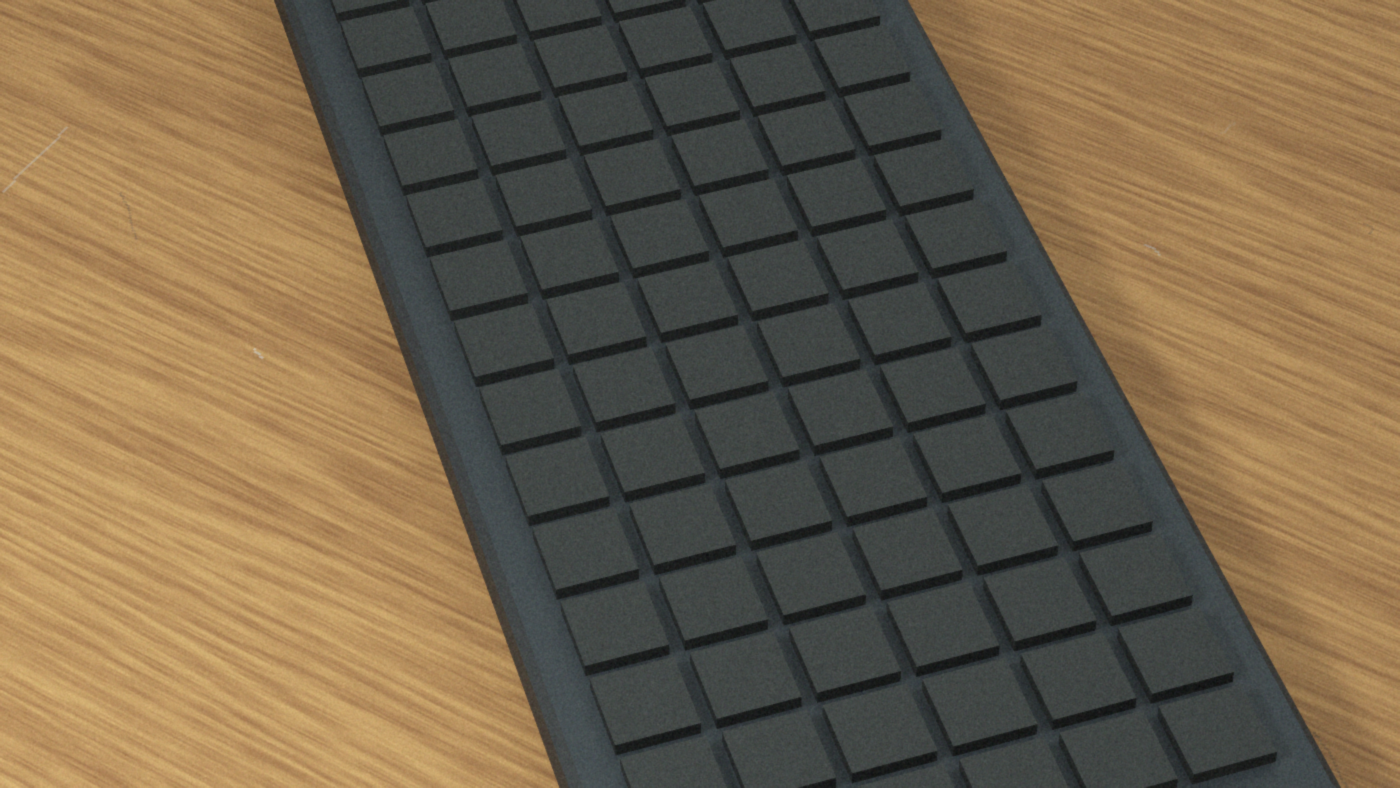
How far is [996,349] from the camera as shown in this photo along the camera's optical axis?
69.9 centimetres

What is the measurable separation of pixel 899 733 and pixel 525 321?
125 millimetres

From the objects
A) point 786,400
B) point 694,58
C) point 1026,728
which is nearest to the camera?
point 1026,728

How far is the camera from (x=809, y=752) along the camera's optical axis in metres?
0.63

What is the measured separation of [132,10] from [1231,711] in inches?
12.16

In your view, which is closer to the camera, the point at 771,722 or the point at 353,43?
the point at 771,722

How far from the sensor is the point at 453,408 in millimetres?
694

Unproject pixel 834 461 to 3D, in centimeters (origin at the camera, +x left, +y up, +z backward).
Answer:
(-2.6, -1.3, -67.9)

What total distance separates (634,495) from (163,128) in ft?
0.53

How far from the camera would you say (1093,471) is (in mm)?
677

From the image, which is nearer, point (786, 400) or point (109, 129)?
point (786, 400)

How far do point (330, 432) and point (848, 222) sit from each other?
0.372 feet

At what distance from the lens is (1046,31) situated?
2.588 ft

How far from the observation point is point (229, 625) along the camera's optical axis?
26.60 inches

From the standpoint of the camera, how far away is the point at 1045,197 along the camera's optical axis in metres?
0.75

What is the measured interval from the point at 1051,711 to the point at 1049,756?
0.01 m

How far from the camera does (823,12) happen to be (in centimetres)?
76.8

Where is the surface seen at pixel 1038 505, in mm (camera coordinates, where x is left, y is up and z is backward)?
(-64, -21, -675)

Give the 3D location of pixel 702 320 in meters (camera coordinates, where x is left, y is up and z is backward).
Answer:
(0.000, 0.015, -0.705)

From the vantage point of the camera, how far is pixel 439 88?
753 millimetres

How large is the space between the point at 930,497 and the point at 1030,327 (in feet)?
0.16

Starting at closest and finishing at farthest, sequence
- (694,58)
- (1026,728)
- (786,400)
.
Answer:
(1026,728) < (786,400) < (694,58)
